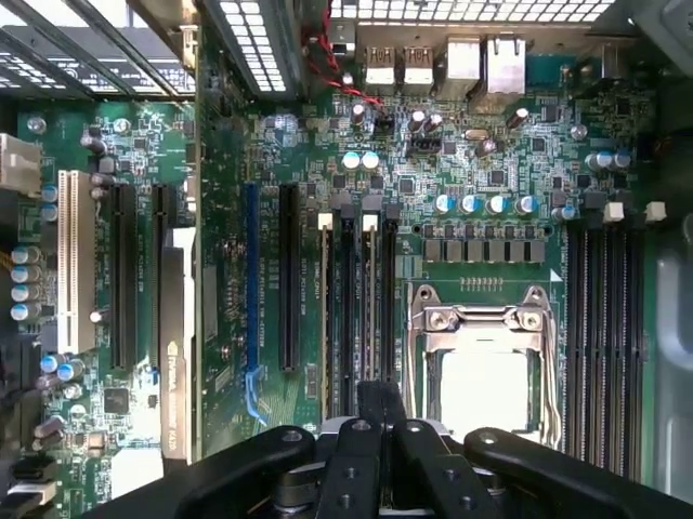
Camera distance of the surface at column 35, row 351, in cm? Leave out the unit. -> 20.5
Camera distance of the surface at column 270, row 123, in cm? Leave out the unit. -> 21.2
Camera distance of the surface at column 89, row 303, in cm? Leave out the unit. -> 20.3
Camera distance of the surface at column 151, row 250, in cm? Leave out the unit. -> 21.1
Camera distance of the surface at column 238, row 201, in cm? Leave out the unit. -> 18.6
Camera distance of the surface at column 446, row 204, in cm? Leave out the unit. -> 20.7
